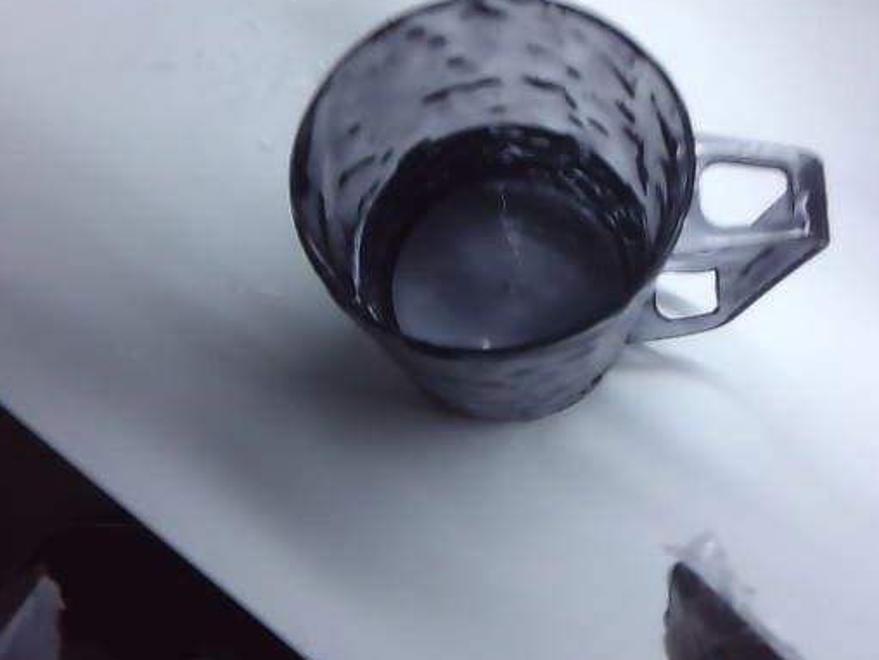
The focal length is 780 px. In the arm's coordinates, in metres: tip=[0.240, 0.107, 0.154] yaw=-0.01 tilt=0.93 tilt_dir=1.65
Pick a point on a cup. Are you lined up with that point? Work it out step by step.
Cup: pixel (497, 207)
Spot straight below the gripper: (464, 570)
Offset right in the picture ≈ 0.010 m
Offset up in the picture ≈ 0.103 m
Picture right, in the arm's axes = (cos(yaw), sin(yaw)) = (cos(-0.01), sin(-0.01)) = (1.000, -0.010)
Picture up, in the arm's axes = (-sin(yaw), cos(yaw)) = (0.010, 1.000)
Move = offset right · picture right + offset up · picture up = 0.010 · (1.000, -0.010) + 0.103 · (0.010, 1.000) = (0.011, 0.103) m
Goal = tip + move = (0.240, 0.107) + (0.011, 0.103) = (0.251, 0.210) m
Distance to move = √(0.011² + 0.103²) = 0.104 m
Lined up (within 0.02 m)? 0.104 ≥ 0.02, so no
